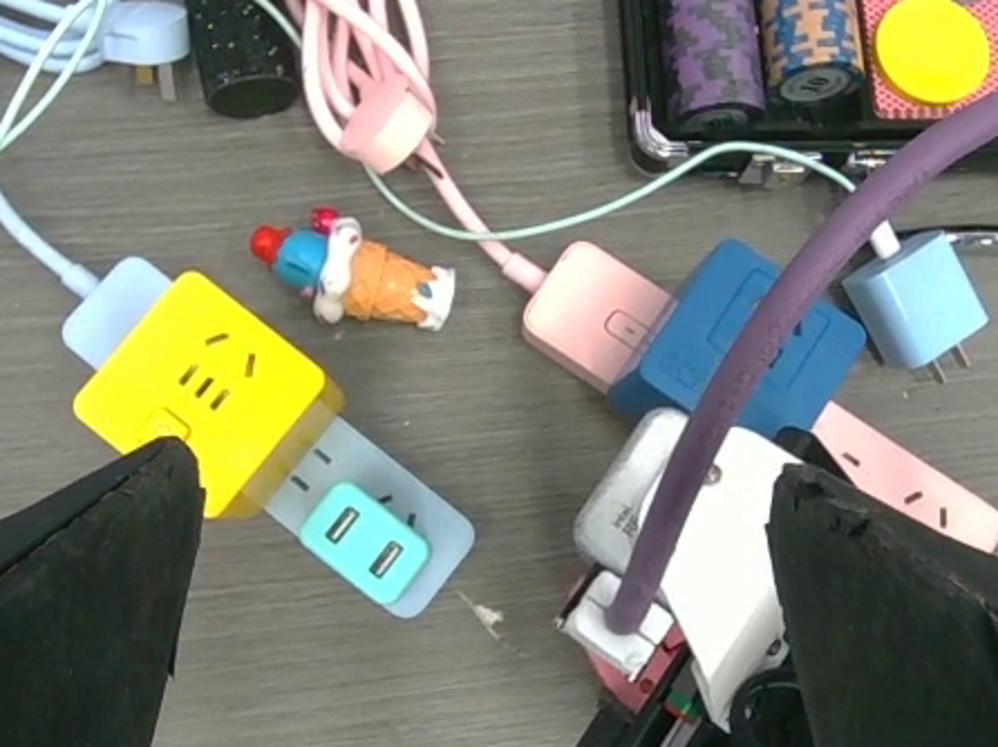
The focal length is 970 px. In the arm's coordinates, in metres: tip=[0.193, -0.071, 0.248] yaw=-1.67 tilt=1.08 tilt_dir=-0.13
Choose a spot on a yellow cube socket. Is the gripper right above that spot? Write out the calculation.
Yellow cube socket: pixel (206, 379)
Where the gripper would land: (458, 536)
Offset right in the picture: about -0.080 m
Offset up in the picture: about 0.046 m
Picture right, in the arm's axes = (cos(yaw), sin(yaw)) = (cos(-1.67), sin(-1.67)) = (-0.099, -0.995)
Picture up, in the arm's axes = (-sin(yaw), cos(yaw)) = (0.995, -0.099)
Move = offset right * picture right + offset up * picture up = -0.080 * (-0.099, -0.995) + 0.046 * (0.995, -0.099) = (0.054, 0.075) m
Target = tip + move = (0.193, -0.071) + (0.054, 0.075) = (0.247, 0.004) m
Distance to move = sqrt(0.054^2 + 0.075^2) = 0.092 m
Lined up (within 0.02 m)? 0.092 >= 0.02, so no
